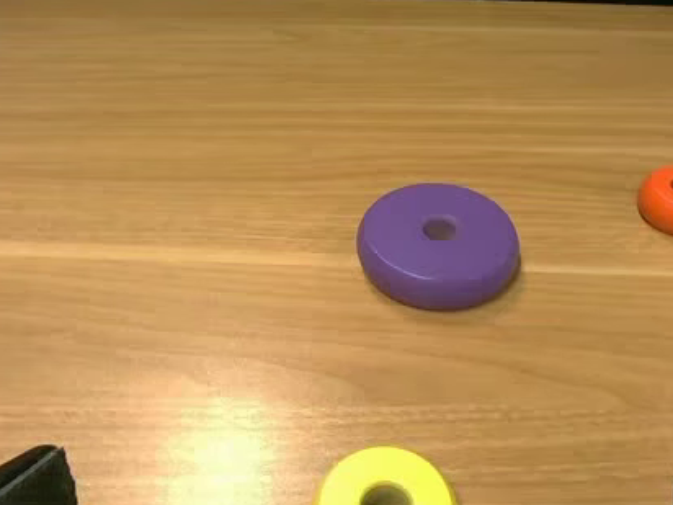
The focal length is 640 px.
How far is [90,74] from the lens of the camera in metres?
0.466

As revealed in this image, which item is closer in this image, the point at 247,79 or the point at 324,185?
the point at 324,185

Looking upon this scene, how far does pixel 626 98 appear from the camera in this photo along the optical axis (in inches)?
16.96

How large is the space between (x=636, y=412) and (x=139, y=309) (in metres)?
0.215

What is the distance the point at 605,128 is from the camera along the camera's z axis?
0.403 metres

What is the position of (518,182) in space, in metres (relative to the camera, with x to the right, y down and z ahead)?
(0.104, -0.040, 0.360)

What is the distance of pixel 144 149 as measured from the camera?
0.391 metres

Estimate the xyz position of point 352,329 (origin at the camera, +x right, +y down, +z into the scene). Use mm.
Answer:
(7, 34, 280)

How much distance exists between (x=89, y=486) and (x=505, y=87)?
0.359 m

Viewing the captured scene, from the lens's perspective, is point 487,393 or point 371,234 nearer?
point 487,393

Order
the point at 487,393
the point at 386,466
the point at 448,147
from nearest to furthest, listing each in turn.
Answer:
the point at 386,466 < the point at 487,393 < the point at 448,147

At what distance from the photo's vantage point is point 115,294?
0.300 meters

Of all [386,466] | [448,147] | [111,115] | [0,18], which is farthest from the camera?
[0,18]

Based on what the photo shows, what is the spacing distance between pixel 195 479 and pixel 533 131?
293 mm

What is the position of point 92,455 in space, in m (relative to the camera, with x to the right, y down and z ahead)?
(-0.089, 0.074, 0.237)

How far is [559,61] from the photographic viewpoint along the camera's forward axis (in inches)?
18.70

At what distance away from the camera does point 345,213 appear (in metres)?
0.342

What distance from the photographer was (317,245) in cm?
32.2

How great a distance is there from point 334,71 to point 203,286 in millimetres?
228

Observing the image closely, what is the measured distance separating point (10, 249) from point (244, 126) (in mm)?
155

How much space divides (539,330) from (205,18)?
0.400 meters

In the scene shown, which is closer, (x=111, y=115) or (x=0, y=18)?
(x=111, y=115)

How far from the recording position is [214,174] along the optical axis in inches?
14.59
